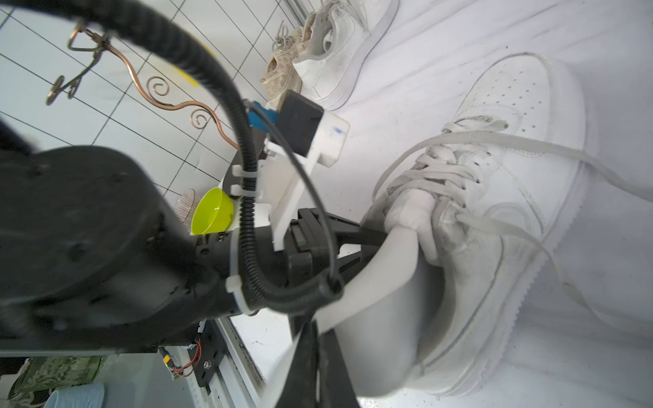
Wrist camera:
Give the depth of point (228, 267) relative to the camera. From where the picture was taken, point (228, 267) is about 14.3 centimeters away.
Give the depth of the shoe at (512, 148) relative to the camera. From where the picture was taken, the shoe at (512, 148) is about 15.9 centimeters away.
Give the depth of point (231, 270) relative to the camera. From where the picture was taken, point (231, 270) is about 14.2 centimeters away.
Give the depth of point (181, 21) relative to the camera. From where the picture was taken, point (181, 21) is about 53.4 centimeters away.
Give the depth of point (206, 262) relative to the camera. From where the picture was taken, point (206, 262) is about 14.0 centimeters away.
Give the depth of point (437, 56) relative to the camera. From where the picture was taken, point (437, 56) is about 36.2 centimeters away.
